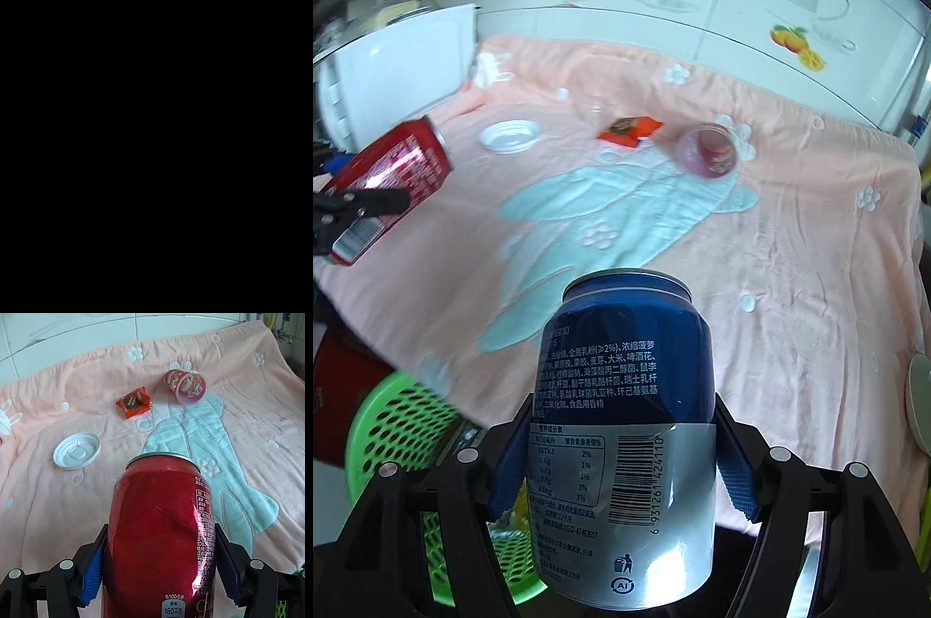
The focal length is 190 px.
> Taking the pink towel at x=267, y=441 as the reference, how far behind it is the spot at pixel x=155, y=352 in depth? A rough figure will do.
Around 8 cm.
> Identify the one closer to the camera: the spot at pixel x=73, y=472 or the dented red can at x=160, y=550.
The dented red can at x=160, y=550.
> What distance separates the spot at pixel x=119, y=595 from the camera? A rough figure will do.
Around 7 cm.
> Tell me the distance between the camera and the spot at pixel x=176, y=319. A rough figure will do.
Around 39 cm.
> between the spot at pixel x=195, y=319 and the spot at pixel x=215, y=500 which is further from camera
The spot at pixel x=195, y=319.
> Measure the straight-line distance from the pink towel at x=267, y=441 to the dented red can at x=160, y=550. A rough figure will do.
Around 36 cm.
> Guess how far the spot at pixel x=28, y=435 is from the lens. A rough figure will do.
Around 41 cm.
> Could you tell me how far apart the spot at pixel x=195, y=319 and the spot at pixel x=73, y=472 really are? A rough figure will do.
Around 50 cm.
